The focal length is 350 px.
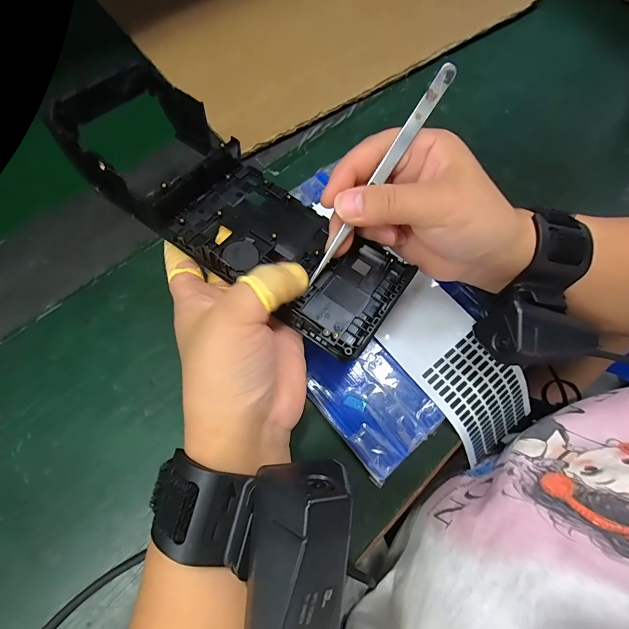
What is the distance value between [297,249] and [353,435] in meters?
0.125

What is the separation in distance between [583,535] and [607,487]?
1.05 inches

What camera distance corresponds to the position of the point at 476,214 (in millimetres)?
174

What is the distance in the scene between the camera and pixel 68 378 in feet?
0.801

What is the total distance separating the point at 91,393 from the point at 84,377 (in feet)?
0.044

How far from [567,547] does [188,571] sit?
0.154m

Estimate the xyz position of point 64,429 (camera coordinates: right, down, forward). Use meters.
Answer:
(-0.167, 0.077, 0.233)

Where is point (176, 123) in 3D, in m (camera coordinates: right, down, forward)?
(-0.098, -0.135, 0.247)

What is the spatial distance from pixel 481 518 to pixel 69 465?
0.245 meters

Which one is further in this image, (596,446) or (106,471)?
(106,471)

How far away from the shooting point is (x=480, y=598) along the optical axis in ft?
0.465

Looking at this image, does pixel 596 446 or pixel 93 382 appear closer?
pixel 596 446

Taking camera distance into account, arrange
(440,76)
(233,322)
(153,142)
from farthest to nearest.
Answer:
(153,142)
(440,76)
(233,322)

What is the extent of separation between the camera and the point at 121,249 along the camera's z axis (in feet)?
0.928

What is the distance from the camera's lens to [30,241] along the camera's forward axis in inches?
11.09

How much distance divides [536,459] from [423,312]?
113 mm

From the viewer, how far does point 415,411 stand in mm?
232

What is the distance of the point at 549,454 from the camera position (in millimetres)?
192

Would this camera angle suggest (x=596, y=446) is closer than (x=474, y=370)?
Yes

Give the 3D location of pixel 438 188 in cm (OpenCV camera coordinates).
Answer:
(6.1, -6.2, 17.2)

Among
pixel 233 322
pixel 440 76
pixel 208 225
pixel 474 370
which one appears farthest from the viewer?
pixel 474 370

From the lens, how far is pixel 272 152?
32.5cm

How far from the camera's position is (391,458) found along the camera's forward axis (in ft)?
0.727
